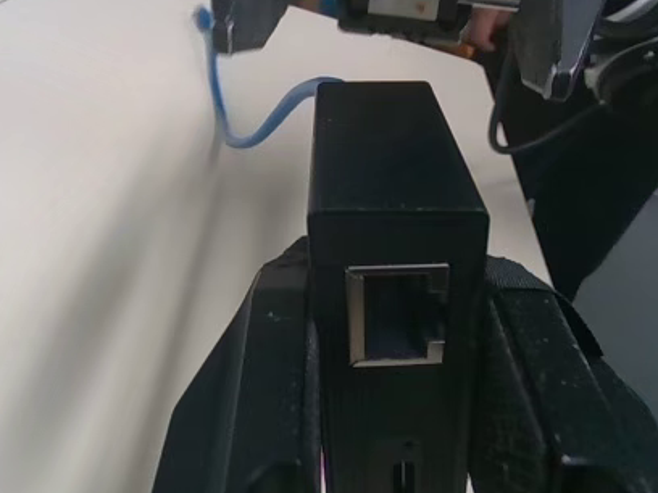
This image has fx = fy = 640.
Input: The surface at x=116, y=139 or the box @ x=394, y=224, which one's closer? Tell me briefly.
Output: the box @ x=394, y=224
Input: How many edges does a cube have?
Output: Twelve edges
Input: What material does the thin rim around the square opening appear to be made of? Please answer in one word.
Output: Metal
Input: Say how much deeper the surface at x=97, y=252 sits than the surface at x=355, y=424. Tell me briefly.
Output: My estimate is 184 mm.
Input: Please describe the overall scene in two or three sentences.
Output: A black, box-shaped object with a square, metal-rimmed opening is held between two dark gripper fingers above a pale surface. A blue cable extends from behind the object and curves towards the upper left. Further dark mechanical parts and a black cable are visible near the top and right of the view.
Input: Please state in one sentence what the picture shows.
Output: The picture shows a dark gripper holding a black rectangular object with a square port, with a blue cable behind it and a pale surface below.
